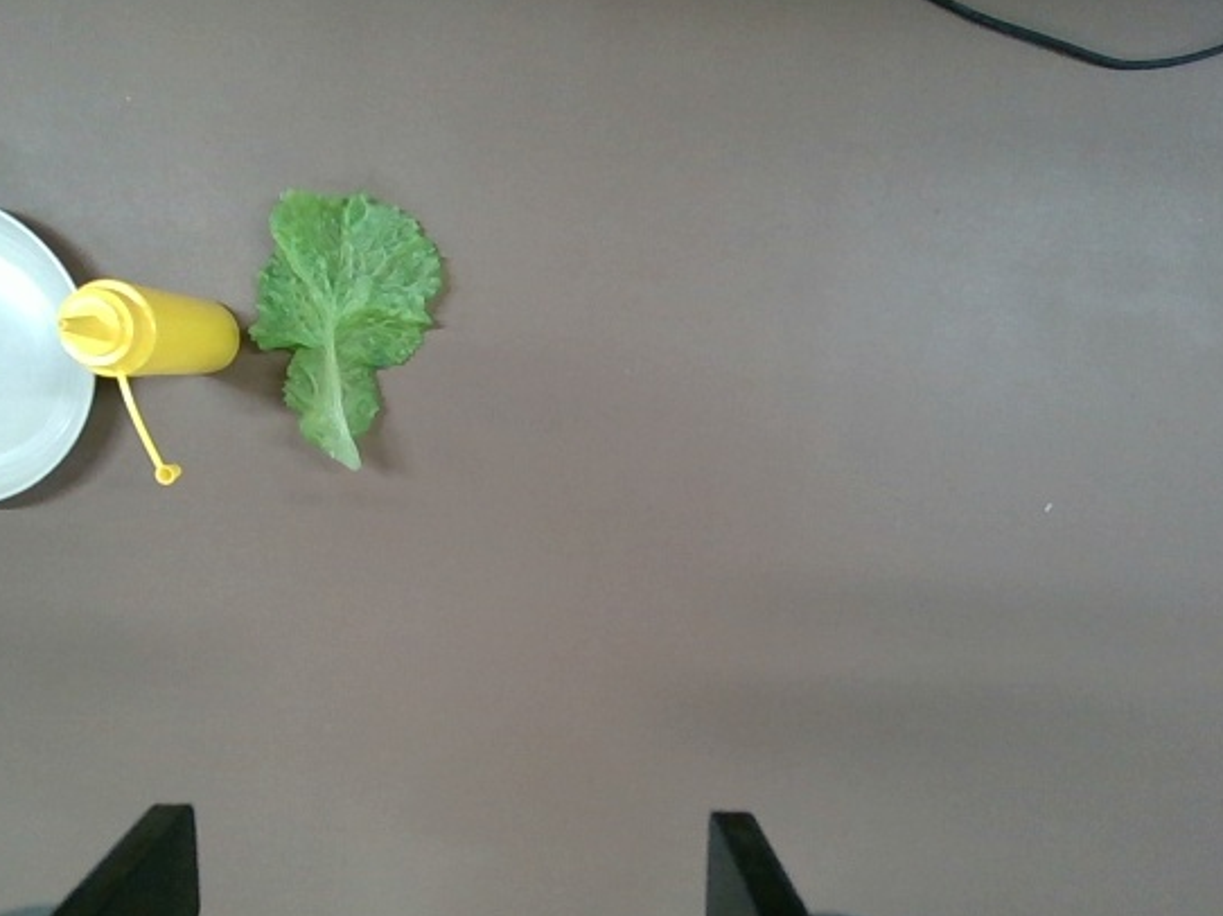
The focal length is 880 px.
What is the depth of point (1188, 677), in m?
0.593
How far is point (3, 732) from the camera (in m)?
0.625
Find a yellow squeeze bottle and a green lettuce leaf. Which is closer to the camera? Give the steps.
Yellow squeeze bottle: at (122, 330), depth ~ 42.4 cm
Green lettuce leaf: at (355, 271), depth ~ 54.7 cm
Compare the depths: 42.4 < 54.7
Closer: yellow squeeze bottle
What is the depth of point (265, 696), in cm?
61.4
